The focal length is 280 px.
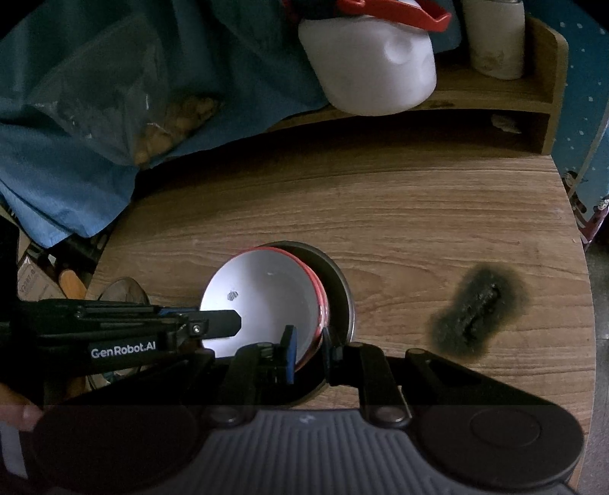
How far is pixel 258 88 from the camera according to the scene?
269 millimetres

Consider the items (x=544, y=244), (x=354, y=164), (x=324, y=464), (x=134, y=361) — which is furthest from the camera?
(x=354, y=164)

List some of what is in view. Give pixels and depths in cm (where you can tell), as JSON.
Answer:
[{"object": "table", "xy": [400, 213], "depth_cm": 24.2}, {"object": "steel pan", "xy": [339, 289]}]

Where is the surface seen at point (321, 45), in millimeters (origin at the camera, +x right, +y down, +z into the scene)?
(10, -170, 175)

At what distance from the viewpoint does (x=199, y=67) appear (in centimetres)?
27.7

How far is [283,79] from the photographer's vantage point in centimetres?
25.2

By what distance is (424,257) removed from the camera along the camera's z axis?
21.5 centimetres

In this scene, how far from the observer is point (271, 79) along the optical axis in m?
0.26

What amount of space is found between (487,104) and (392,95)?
9.6 centimetres

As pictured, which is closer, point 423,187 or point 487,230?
point 487,230

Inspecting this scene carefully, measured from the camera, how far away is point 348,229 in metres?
0.26

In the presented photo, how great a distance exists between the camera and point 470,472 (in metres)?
0.03

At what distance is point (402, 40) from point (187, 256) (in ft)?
1.04

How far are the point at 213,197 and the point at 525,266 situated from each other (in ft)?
1.19

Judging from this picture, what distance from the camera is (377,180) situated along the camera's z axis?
269 mm

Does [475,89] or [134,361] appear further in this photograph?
[475,89]

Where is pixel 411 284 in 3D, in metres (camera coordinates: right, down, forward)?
(0.080, 0.017, 0.210)

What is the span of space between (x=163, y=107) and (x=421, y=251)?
1.150ft
